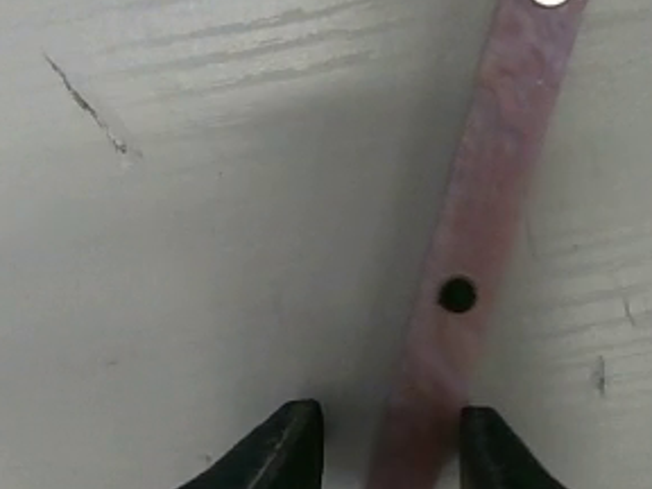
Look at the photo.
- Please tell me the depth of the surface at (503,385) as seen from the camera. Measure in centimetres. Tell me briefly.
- The surface at (503,385) sits 14.1 centimeters from the camera.
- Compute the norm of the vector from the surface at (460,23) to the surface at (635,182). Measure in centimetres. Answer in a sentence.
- Between the surface at (460,23) and the surface at (635,182), the distance is 3.5 centimeters.
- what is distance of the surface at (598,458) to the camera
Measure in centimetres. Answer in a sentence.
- The camera's distance to the surface at (598,458) comes out to 14.3 centimeters.
